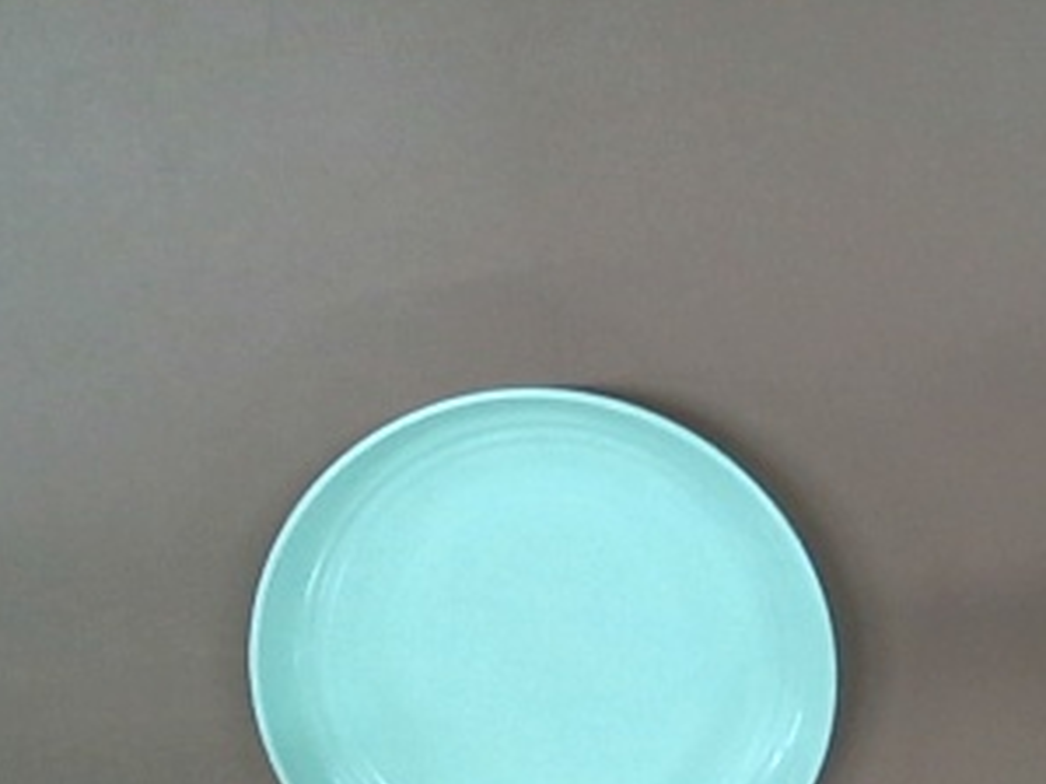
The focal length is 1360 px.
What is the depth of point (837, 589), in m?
0.472
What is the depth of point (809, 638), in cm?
45.8
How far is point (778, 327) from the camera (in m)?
0.452
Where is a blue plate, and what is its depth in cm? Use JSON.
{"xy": [543, 631], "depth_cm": 47.5}
